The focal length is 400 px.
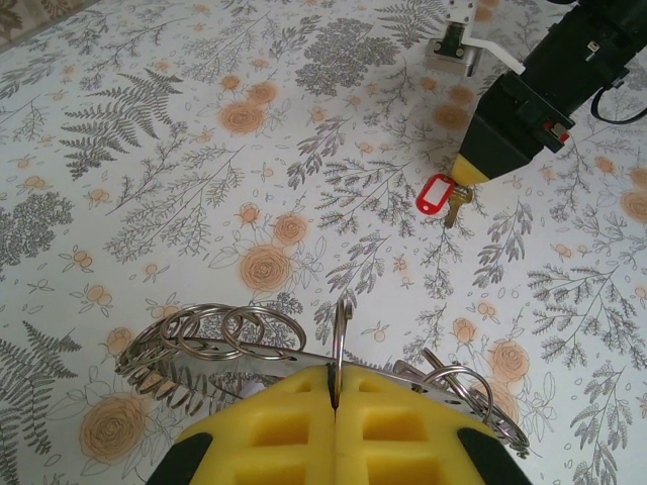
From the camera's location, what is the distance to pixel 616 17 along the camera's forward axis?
0.26m

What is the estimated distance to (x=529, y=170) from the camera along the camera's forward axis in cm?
38.8

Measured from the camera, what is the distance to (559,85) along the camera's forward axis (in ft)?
0.93

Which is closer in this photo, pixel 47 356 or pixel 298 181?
pixel 47 356

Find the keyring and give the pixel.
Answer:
(343,316)

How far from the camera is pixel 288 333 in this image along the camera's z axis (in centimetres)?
29.1

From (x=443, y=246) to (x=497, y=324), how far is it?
0.08m

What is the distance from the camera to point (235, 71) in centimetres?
43.5

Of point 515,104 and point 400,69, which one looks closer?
point 515,104

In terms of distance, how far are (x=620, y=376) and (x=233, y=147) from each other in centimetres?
37.4

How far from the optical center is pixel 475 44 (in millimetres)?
297

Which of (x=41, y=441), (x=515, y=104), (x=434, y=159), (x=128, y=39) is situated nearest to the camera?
(x=41, y=441)

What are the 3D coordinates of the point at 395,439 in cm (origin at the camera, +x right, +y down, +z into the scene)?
(1.3, 3.6, 7.2)

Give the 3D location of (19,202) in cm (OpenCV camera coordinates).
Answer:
(-26.2, -3.5, 33.2)

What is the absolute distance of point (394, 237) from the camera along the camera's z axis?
1.111ft

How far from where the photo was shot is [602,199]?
37.6 centimetres

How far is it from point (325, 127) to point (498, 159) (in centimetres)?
17.0
